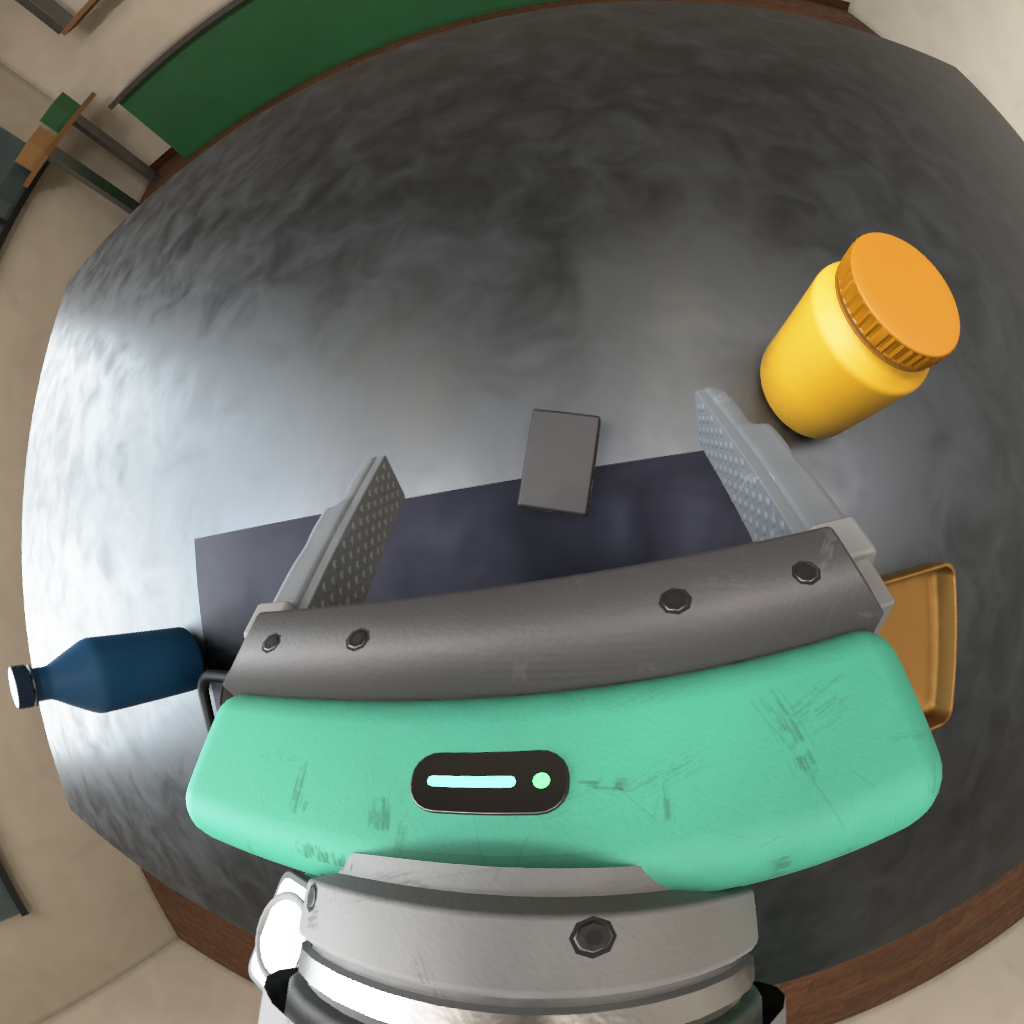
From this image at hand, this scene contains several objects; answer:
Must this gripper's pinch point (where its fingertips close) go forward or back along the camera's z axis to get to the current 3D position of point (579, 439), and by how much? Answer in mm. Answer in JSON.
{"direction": "forward", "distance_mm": 91}

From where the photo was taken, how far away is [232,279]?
343mm

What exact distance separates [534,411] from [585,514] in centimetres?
6.6

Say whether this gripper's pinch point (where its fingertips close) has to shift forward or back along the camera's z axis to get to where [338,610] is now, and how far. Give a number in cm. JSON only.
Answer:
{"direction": "back", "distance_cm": 7.6}

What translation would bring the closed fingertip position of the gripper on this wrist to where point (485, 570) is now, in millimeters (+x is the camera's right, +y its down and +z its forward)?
(-25, 58, 108)

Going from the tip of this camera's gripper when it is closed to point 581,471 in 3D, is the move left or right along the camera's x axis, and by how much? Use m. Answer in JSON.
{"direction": "right", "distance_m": 0.029}

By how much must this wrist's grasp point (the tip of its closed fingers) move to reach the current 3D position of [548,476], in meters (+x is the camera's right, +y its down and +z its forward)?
(0.011, 0.004, 0.093)

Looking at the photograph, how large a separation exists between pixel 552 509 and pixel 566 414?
0.055 m

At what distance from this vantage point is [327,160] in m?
0.337

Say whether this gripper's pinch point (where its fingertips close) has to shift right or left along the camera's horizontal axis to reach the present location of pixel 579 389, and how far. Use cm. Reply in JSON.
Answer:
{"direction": "right", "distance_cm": 3.1}

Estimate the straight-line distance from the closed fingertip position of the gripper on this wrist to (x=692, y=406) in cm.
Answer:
13.9

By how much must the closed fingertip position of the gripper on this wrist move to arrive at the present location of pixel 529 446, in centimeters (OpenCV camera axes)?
(0.0, -1.4, 9.7)

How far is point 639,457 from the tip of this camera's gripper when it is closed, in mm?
115

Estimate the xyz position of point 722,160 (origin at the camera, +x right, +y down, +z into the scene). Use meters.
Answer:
(0.173, -0.288, 0.248)

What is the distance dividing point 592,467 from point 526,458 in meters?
0.038

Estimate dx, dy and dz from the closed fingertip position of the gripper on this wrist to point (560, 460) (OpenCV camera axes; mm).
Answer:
(17, -5, 93)

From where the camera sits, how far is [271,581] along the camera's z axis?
0.293m

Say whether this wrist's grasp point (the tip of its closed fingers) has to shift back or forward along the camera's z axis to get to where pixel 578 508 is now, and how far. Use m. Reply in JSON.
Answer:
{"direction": "forward", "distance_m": 0.088}

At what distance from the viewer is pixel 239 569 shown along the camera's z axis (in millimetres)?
302

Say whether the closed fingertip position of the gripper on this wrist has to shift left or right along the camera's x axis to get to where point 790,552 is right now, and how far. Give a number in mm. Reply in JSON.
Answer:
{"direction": "right", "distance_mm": 33}
